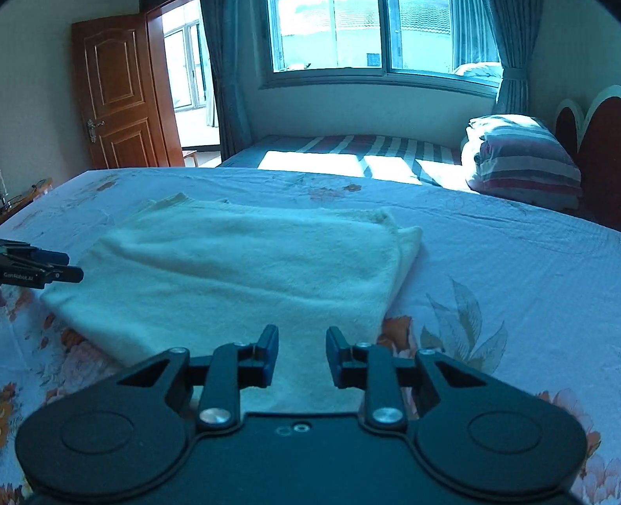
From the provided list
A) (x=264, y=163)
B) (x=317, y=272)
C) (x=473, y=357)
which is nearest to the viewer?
(x=473, y=357)

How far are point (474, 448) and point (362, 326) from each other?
158 millimetres

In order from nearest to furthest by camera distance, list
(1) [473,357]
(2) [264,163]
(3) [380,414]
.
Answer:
(3) [380,414], (1) [473,357], (2) [264,163]

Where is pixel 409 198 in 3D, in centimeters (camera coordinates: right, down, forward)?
(15.1, -8.3, 42.1)

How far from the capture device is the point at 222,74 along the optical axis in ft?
5.557

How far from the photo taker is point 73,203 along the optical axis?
56.6 cm

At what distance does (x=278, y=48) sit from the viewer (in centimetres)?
175.8

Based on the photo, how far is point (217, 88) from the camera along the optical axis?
1.793m

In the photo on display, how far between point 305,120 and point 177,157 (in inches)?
58.35

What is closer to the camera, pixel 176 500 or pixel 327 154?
pixel 176 500

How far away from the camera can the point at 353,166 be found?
51.90 inches

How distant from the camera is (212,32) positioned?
1.515 m

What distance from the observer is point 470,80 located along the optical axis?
4.574 feet

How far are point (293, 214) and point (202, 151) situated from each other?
368.4 cm

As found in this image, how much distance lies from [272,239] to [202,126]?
4096 millimetres

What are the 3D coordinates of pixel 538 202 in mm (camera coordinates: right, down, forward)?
(938, -216, 915)

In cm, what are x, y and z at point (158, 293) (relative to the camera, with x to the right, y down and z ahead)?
(-14.4, 3.8, 25.0)

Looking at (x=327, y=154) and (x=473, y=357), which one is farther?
(x=327, y=154)

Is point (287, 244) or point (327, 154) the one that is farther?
point (327, 154)

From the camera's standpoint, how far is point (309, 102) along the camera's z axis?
1792mm

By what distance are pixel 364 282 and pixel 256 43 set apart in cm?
210.5

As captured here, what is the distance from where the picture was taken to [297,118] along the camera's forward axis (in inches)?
73.90

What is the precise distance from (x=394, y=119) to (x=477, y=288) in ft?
5.627
